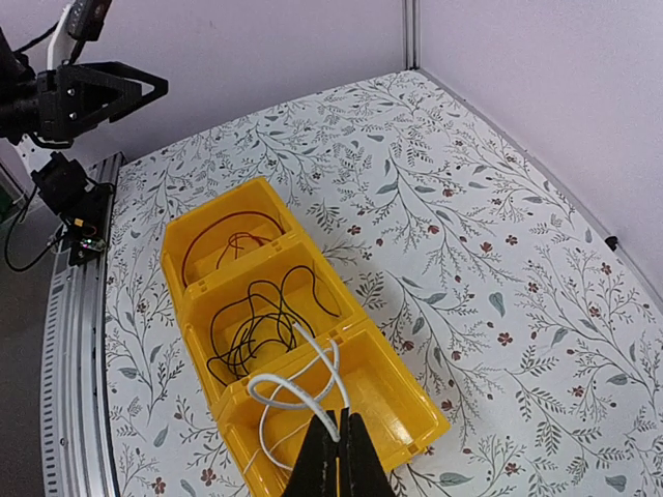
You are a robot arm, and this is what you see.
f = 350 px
What's the distance from my viewpoint to pixel column 53, row 93?
A) 13.9 cm
B) 21.6 cm
B
Find the distance between pixel column 265, row 341 and the camera.
A) 68.6 cm
B) 125.9 cm
C) 37.4 cm
D) 20.4 cm
C
What is the depth value of pixel column 54, row 379?
A) 134.8 cm
B) 70.6 cm
C) 37.0 cm
C
